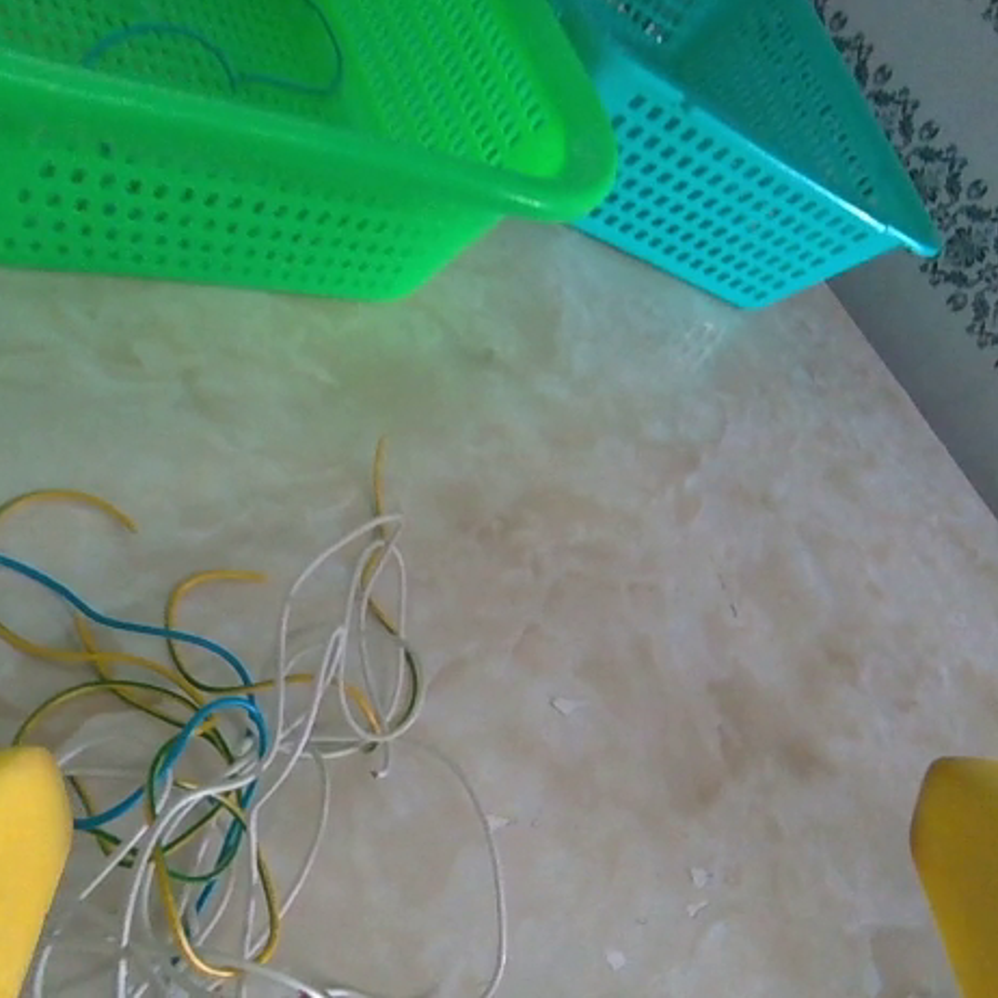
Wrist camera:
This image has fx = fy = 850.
Which way should the camera pan to bring the teal basket @ <763, 182> to the middle of the frame: right or left?
A) right B) left
Answer: A) right
To push the teal basket @ <763, 182> off the farther of the photo's left and right edges, which side of it do I poke, right or left?
A) right B) left
Answer: A) right
